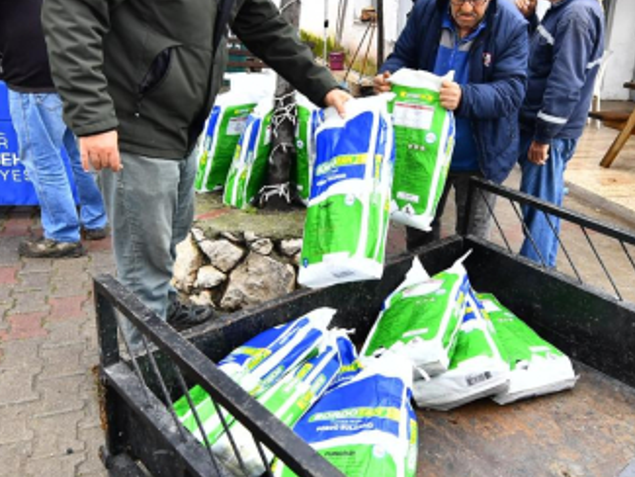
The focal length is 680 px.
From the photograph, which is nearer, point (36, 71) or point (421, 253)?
point (421, 253)

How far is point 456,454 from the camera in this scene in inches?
88.8

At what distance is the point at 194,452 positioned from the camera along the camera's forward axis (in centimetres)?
176

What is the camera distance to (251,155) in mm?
3230

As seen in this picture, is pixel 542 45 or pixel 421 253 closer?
pixel 421 253

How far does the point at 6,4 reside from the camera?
3709 millimetres

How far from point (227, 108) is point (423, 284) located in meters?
1.26

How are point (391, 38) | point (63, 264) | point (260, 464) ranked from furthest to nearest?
point (391, 38), point (63, 264), point (260, 464)

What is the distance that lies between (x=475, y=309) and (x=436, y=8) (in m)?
1.63

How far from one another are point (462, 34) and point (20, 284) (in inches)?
107

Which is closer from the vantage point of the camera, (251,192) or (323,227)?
(323,227)

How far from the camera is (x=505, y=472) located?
2182 mm

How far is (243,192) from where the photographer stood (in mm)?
3262

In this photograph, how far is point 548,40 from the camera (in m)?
3.42

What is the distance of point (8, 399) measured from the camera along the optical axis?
292 centimetres

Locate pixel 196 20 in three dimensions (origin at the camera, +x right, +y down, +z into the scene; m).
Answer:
(-0.39, -0.73, 2.29)

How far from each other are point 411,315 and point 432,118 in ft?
2.72

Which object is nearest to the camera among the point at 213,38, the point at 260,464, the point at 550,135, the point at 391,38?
the point at 260,464

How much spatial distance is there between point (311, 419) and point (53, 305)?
7.34ft

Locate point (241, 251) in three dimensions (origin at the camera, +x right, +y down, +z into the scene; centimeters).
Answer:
(-33, 5, 317)

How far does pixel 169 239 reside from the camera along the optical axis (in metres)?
2.58

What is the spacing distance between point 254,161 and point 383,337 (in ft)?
3.93

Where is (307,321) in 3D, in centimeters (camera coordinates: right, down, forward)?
(-2, 26, 223)
